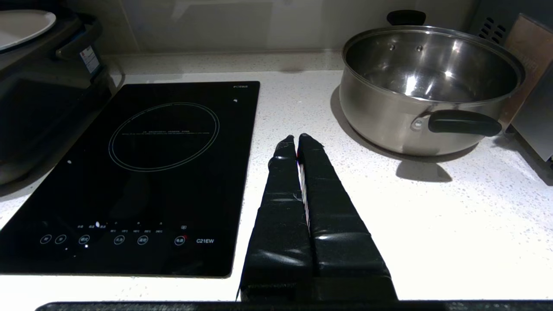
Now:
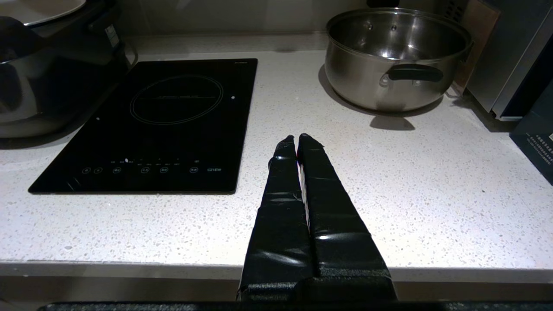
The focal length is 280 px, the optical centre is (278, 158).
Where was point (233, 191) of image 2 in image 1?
[228, 275]
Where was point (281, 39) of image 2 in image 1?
[287, 57]
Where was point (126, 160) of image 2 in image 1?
[97, 223]
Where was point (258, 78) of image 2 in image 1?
[260, 107]
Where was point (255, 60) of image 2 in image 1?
[257, 84]
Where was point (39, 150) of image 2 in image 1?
out of view
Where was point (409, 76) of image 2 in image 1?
[456, 129]
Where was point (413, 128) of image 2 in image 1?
[449, 178]
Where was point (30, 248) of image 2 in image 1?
out of view
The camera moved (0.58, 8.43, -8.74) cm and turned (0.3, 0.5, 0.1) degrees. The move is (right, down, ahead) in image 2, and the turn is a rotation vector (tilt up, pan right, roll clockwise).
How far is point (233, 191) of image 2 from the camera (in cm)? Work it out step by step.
Match in image 1: (228, 275)
Lens distortion: small
Without the rotation = (228, 275) rotated by (-0.3, -0.5, -0.1) degrees = (226, 277)
Parallax in y = 277 - 191 = 86 px
Pixels from centre = 277 - 158 = 119 px
Depth = (focal length * move down - pixels from centre * move ahead) / parallax = (280 * 8.43 - 119 * (-8.74)) / 86 = (2360.4 - (-1040.06)) / 86 = 3400.46 / 86 = 39.5 cm
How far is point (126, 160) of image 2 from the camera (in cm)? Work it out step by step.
Match in image 1: (97, 223)
Lens distortion: small
Without the rotation = (97, 223) rotated by (-0.3, -0.5, -0.1) degrees = (93, 225)
Parallax in y = 225 - 160 = 65 px
Pixels from centre = 225 - 158 = 67 px
Depth = (focal length * move down - pixels from centre * move ahead) / parallax = (280 * 8.43 - 67 * (-8.74)) / 65 = (2360.4 - (-585.58)) / 65 = 2945.98 / 65 = 45.3 cm
